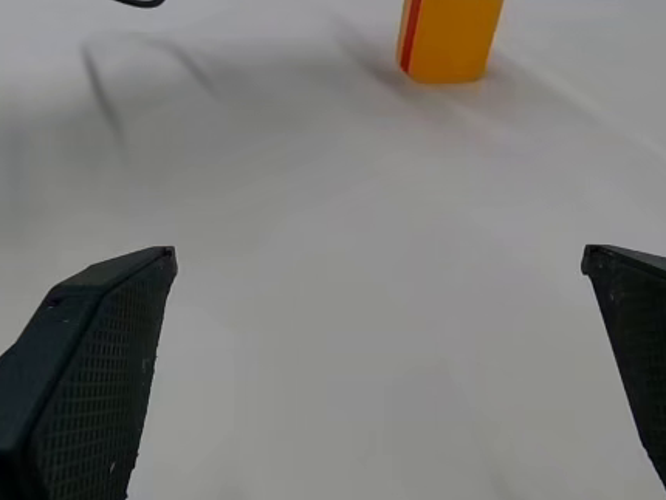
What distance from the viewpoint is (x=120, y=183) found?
0.931 ft

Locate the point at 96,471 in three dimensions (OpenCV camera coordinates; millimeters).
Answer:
(-27, 26, 71)

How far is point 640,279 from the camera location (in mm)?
89

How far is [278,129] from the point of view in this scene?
332mm

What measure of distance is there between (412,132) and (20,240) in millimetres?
210

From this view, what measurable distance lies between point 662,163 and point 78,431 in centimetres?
35.6

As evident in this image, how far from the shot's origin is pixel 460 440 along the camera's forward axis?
0.661ft

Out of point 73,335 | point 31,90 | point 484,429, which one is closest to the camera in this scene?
point 73,335

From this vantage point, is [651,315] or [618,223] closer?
[651,315]

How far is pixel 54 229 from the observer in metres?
0.256

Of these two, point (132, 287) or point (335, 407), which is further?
point (335, 407)

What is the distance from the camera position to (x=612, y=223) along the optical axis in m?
0.297

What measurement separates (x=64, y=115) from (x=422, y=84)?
218 mm

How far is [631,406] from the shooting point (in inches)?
3.64

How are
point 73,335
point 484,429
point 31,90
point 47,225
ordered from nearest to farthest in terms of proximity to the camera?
point 73,335 < point 484,429 < point 47,225 < point 31,90

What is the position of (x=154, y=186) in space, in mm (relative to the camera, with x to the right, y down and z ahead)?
(-85, -30, 284)

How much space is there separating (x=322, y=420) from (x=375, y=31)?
0.329 m

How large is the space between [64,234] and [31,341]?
20.4 cm

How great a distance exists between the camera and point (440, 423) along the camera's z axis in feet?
0.675

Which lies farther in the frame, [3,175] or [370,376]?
[3,175]

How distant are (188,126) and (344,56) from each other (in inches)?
5.49

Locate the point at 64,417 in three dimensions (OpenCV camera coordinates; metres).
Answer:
(-0.028, 0.017, 0.064)

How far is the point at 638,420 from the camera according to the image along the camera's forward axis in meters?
0.090
